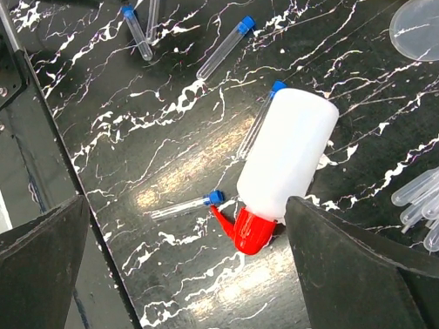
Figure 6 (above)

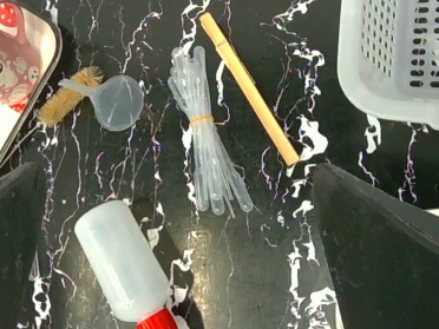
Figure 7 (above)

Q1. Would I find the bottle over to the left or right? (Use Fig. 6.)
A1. Right

